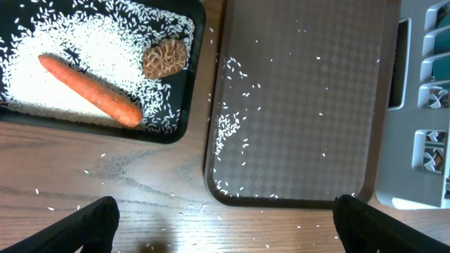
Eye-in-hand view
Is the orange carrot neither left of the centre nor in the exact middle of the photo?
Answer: no
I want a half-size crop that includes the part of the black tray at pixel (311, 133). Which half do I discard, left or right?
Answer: left
